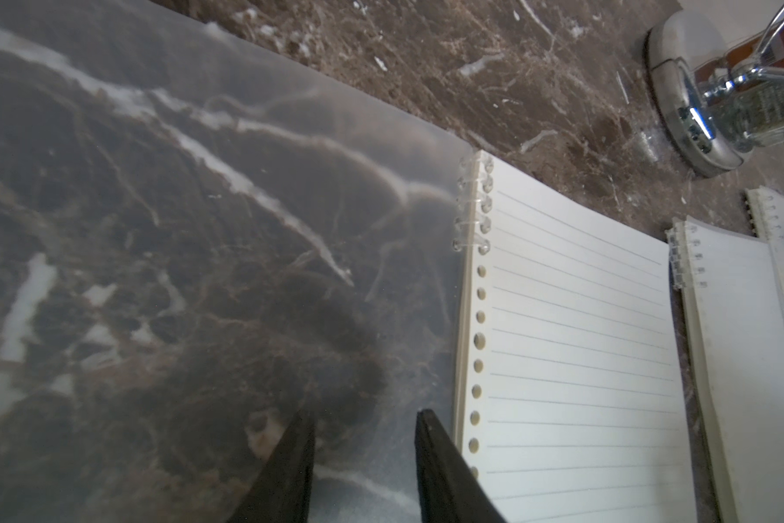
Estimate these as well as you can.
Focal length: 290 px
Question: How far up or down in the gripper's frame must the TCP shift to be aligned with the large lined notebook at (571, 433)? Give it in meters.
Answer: down: 0.048

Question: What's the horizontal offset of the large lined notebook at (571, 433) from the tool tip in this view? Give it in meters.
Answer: right: 0.103

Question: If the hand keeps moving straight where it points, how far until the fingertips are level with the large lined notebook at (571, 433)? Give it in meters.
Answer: 0.031

